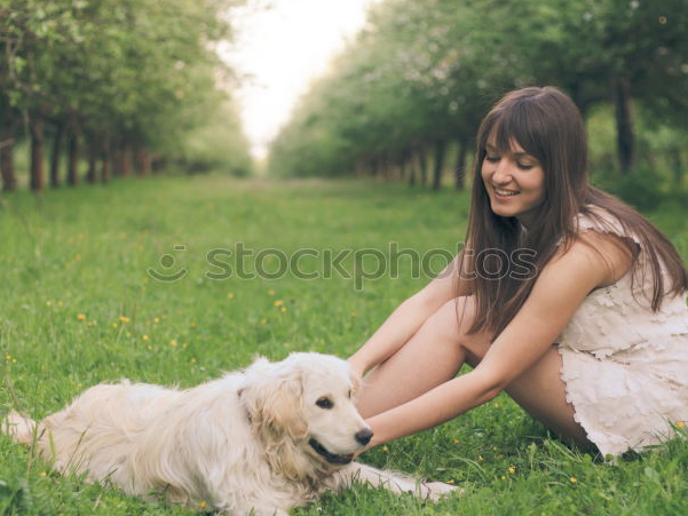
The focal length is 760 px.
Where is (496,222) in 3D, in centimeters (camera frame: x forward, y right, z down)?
(411, 82, -19)

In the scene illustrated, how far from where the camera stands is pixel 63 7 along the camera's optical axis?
30.4 ft

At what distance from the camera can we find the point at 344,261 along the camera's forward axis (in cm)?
1123

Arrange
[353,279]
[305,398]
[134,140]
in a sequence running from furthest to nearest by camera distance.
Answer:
[134,140] > [353,279] > [305,398]

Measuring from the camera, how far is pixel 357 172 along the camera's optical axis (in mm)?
65905

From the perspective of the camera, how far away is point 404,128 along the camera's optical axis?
96.3 feet

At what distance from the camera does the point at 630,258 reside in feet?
12.0

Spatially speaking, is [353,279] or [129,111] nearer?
[353,279]

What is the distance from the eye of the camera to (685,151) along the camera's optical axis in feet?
111

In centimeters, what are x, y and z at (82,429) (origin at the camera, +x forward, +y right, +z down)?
(404, -139, 91)

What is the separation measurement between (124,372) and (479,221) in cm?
281

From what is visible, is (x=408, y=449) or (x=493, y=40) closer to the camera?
(x=408, y=449)

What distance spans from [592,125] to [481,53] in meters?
11.2

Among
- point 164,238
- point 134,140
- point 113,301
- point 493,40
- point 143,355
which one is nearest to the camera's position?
point 143,355

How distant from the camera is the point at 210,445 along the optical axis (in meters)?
3.55

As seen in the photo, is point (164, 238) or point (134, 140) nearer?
point (164, 238)

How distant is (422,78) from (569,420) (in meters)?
17.1

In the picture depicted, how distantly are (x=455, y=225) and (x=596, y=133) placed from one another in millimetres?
14201

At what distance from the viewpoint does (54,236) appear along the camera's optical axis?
10.5 m

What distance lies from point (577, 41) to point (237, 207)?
10.9 metres

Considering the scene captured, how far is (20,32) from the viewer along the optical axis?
26.3ft

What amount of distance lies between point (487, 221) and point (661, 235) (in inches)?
34.3

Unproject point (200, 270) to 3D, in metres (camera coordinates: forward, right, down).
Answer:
(9.53, -1.79, 0.16)
